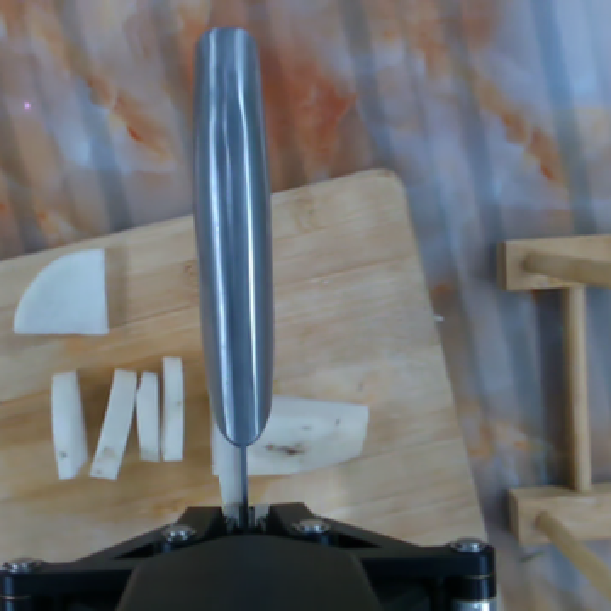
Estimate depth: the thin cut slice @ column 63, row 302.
Its depth is about 320 mm.
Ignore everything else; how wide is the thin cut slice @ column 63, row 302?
I'd say 33 mm.
